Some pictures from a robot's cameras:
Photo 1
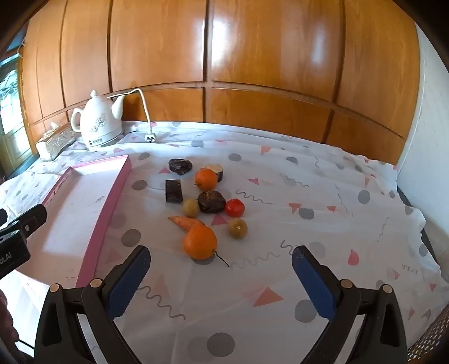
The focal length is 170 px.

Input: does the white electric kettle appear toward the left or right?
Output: Left.
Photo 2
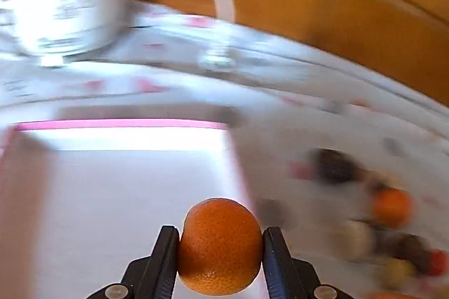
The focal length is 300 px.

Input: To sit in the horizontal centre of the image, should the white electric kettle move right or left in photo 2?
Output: Right.
